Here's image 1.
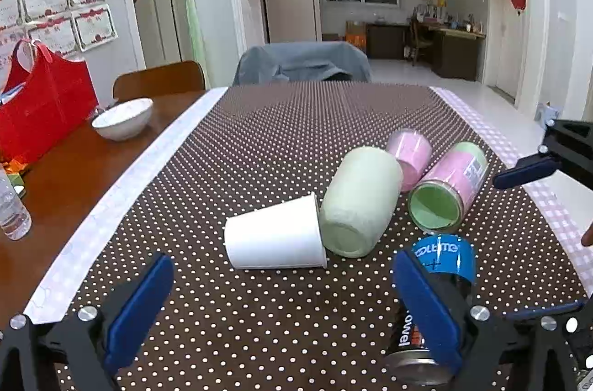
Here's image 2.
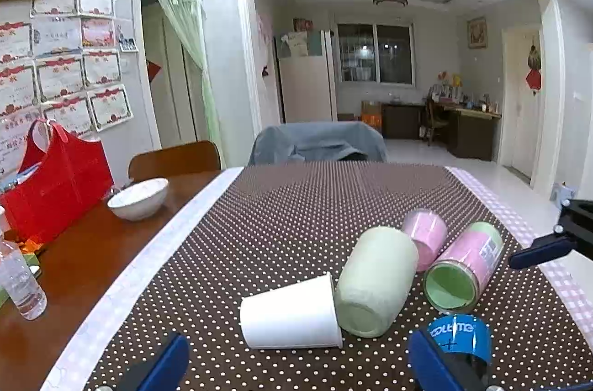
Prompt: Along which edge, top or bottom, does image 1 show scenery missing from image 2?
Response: Bottom.

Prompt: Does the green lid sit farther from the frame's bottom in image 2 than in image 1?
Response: No.

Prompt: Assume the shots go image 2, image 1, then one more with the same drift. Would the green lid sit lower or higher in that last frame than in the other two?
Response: Higher.

